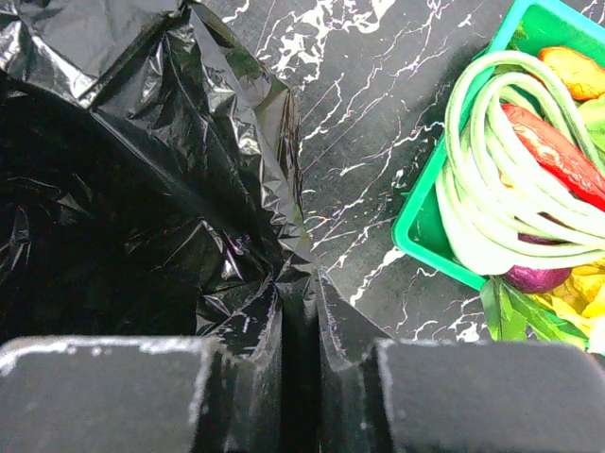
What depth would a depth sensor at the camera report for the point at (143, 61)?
3.4 inches
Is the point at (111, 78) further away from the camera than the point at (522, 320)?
No
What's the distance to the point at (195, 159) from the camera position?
4.2 inches
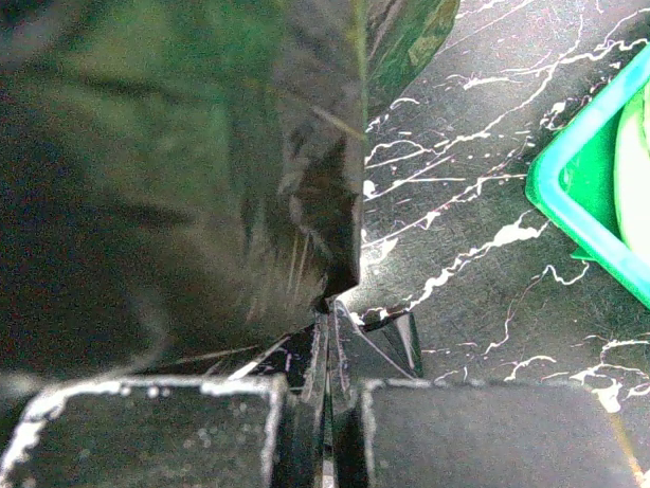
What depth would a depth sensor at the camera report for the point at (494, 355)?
10.6 inches
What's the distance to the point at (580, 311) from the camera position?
10.3 inches
